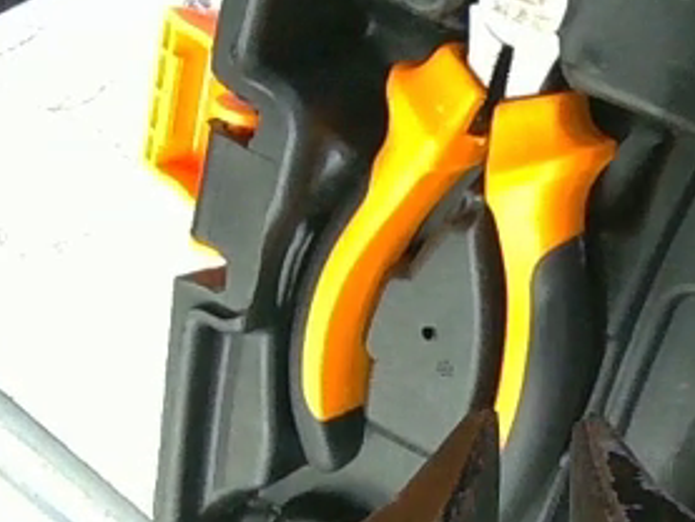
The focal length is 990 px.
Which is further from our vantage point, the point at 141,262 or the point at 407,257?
the point at 141,262

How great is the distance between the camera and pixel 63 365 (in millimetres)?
281

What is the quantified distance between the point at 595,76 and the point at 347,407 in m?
0.086

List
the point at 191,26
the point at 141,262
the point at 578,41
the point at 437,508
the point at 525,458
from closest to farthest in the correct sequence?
the point at 437,508 → the point at 578,41 → the point at 525,458 → the point at 191,26 → the point at 141,262

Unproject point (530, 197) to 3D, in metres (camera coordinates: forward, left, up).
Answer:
(0.160, -0.030, 0.011)

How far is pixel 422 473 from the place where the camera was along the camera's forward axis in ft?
0.378

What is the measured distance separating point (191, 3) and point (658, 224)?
11.7 cm

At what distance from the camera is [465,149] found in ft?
0.549

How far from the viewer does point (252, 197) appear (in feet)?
0.620

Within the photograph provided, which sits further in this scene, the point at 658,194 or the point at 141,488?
the point at 141,488

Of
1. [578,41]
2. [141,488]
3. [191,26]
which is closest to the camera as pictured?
[578,41]

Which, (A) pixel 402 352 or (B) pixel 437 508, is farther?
(A) pixel 402 352

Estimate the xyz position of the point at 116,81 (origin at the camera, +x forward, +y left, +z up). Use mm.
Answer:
(242, 52, 41)

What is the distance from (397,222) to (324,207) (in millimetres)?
17

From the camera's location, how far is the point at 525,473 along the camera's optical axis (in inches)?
7.03

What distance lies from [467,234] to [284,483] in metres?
0.079

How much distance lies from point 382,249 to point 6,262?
138 mm

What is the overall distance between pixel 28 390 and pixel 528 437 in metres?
0.168

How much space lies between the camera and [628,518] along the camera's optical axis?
94 millimetres

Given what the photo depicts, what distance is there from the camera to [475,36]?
0.161 meters

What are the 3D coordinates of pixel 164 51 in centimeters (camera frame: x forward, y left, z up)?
(22.3, 3.8, 4.4)

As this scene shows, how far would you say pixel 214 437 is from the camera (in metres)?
0.221

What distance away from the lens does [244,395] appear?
211mm
